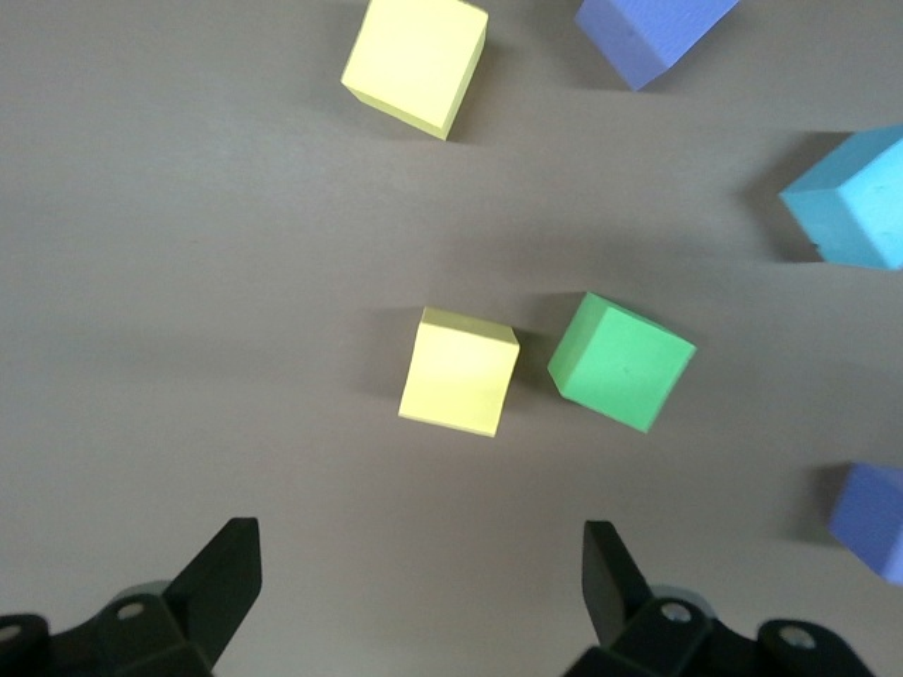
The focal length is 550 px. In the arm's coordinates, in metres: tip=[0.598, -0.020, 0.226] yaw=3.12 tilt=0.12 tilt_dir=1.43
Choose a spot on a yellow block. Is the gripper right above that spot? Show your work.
Yellow block: at (462, 363)
Spot straight below the gripper: (442, 388)
Error right in the picture ≈ 0.013 m
Error up in the picture ≈ 0.015 m
Picture right, in the arm's axes = (cos(yaw), sin(yaw)) = (cos(3.12), sin(3.12)) = (-1.000, 0.022)
Picture up, in the arm's axes = (-sin(yaw), cos(yaw)) = (-0.022, -1.000)
Move = error right · picture right + error up · picture up = 0.013 · (-1.000, 0.022) + 0.015 · (-0.022, -1.000) = (-0.013, -0.015) m
Target = tip + move = (0.598, -0.020) + (-0.013, -0.015) = (0.585, -0.035) m
Distance to move = √((-0.013)² + (-0.015)²) = 0.01985 m
Lined up (within 0.02 m)? 0.01985 < 0.02, so yes
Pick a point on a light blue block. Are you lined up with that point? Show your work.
Light blue block: at (844, 200)
Spot straight below the gripper: (442, 388)
Error right in the picture ≈ 0.232 m
Error up in the picture ≈ 0.107 m
Picture right, in the arm's axes = (cos(yaw), sin(yaw)) = (cos(3.12), sin(3.12)) = (-1.000, 0.022)
Picture up, in the arm's axes = (-sin(yaw), cos(yaw)) = (-0.022, -1.000)
Move = error right · picture right + error up · picture up = 0.232 · (-1.000, 0.022) + 0.107 · (-0.022, -1.000) = (-0.234, -0.102) m
Target = tip + move = (0.598, -0.020) + (-0.234, -0.102) = (0.364, -0.122) m
Distance to move = √((-0.234)² + (-0.102)²) = 0.255 m
Lined up (within 0.02 m)? 0.255 ≥ 0.02, so no
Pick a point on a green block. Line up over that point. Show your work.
Green block: at (615, 363)
Spot straight below the gripper: (442, 388)
Error right in the picture ≈ 0.106 m
Error up in the picture ≈ 0.013 m
Picture right, in the arm's axes = (cos(yaw), sin(yaw)) = (cos(3.12), sin(3.12)) = (-1.000, 0.022)
Picture up, in the arm's axes = (-sin(yaw), cos(yaw)) = (-0.022, -1.000)
Move = error right · picture right + error up · picture up = 0.106 · (-1.000, 0.022) + 0.013 · (-0.022, -1.000) = (-0.106, -0.011) m
Target = tip + move = (0.598, -0.020) + (-0.106, -0.011) = (0.492, -0.031) m
Distance to move = √((-0.106)² + (-0.011)²) = 0.107 m
Lined up before the move (within 0.02 m)? 0.107 ≥ 0.02, so no
